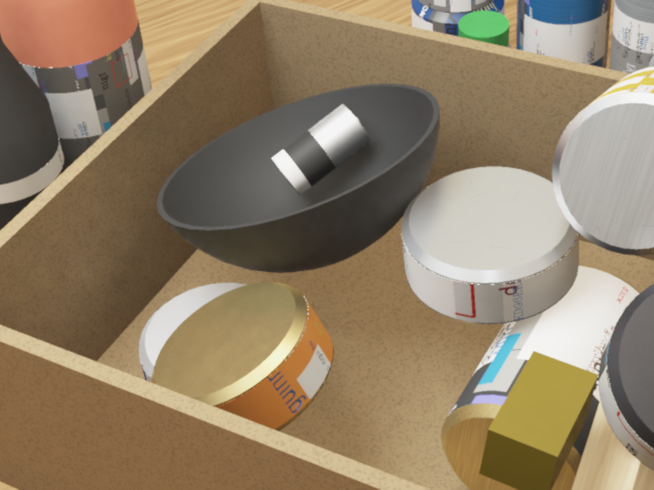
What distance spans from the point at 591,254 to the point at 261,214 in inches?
7.66

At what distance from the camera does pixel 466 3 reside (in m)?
0.806

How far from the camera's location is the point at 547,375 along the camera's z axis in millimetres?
544

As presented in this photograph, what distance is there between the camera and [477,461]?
1.954 ft

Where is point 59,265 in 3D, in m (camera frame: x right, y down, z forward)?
(-0.138, 0.011, 0.658)

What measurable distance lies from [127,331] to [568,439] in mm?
297

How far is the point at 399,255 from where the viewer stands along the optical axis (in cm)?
75.9

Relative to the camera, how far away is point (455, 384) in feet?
2.227

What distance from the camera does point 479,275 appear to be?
58.8 centimetres

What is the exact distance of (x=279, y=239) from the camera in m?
0.606

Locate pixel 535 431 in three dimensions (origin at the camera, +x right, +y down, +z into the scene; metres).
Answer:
(0.084, 0.075, 0.517)

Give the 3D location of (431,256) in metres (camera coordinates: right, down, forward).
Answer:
(0.049, 0.005, 0.600)

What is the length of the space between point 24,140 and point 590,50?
376 millimetres

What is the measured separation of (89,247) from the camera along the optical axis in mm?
676

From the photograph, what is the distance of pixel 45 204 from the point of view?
63.3 centimetres

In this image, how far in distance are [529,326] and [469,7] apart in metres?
0.275
